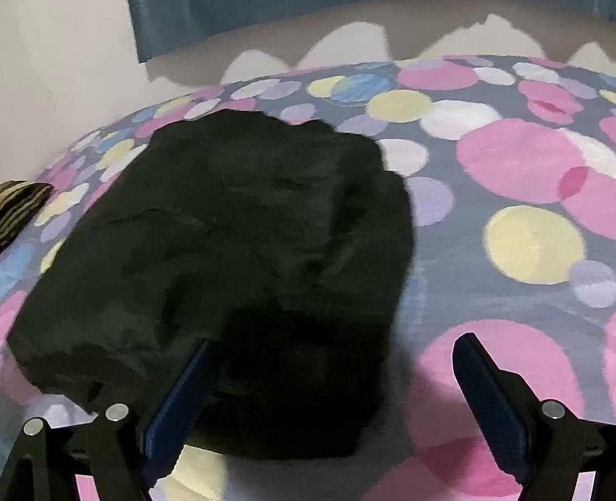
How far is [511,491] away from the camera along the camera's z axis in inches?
4.71

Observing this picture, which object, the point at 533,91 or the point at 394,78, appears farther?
the point at 394,78

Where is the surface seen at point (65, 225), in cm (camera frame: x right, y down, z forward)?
(-41.4, -4.5, 47.1)

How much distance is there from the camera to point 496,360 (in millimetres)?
175

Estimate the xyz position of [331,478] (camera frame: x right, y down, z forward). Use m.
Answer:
(0.011, 0.126, 0.158)

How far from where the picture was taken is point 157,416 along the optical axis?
0.071m

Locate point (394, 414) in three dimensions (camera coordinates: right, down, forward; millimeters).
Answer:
(49, 94, 175)

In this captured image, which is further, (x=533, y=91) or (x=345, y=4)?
(x=345, y=4)

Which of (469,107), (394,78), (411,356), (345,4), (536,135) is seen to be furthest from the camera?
(345,4)

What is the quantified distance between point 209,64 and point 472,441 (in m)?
1.002

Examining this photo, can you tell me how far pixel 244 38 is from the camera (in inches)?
30.24

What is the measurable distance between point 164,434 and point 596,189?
0.398m

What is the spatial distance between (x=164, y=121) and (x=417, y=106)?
1.825 feet

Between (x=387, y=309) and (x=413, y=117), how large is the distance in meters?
0.332

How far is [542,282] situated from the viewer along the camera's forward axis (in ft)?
0.669

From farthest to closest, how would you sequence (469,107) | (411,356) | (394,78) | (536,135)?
1. (394,78)
2. (469,107)
3. (536,135)
4. (411,356)

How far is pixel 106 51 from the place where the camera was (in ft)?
2.684

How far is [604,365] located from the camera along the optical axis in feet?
0.474

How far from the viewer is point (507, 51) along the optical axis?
2.117 ft

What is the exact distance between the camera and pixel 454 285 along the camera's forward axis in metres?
0.225

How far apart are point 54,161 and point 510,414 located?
4.260 ft

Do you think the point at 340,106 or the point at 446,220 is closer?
the point at 446,220

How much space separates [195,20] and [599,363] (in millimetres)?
940
